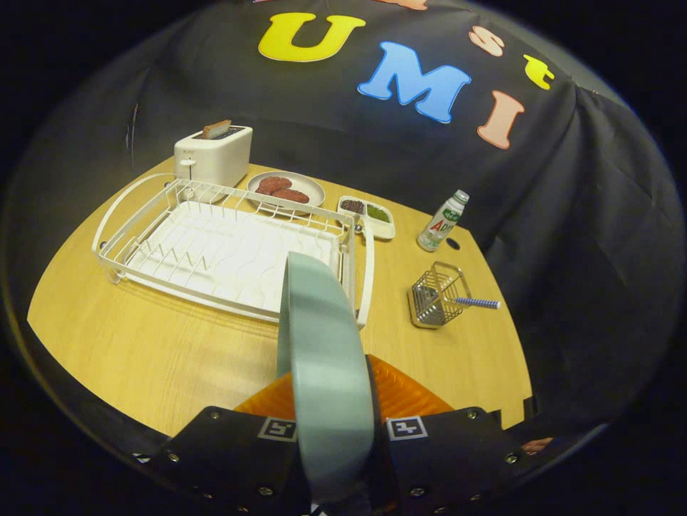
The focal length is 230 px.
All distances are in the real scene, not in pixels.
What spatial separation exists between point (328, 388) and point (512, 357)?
51.3 cm

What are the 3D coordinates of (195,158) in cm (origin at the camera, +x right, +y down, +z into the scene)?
(-28.8, -22.5, 34.9)

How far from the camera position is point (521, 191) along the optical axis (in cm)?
83.2

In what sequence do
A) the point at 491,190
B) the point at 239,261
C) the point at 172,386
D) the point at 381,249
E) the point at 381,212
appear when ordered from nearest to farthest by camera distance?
the point at 172,386 < the point at 239,261 < the point at 381,249 < the point at 381,212 < the point at 491,190

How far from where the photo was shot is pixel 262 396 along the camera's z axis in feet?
0.27

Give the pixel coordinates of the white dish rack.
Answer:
(220, 247)

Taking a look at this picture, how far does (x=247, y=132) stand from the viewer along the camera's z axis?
47.5 centimetres

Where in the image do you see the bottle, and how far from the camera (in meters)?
(442, 221), 0.519 meters

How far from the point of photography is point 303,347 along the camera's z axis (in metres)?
0.07

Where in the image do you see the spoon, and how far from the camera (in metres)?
(474, 302), 0.321 metres

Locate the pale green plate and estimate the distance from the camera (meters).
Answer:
(324,358), 0.075 meters

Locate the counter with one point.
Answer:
(120, 351)

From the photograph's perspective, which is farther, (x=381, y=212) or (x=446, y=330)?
(x=381, y=212)

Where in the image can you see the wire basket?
(435, 294)

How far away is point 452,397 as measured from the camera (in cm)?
27.0

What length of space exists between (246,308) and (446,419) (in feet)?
0.86

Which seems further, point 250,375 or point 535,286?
point 535,286

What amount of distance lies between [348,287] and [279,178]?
1.514 feet

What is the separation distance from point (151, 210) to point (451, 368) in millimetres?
679

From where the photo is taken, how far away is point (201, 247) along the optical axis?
0.36m

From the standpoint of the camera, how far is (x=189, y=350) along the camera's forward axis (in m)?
0.23

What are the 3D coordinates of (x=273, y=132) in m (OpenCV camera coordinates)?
(-0.237, -0.486, 0.664)

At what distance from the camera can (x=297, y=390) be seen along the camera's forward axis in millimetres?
63
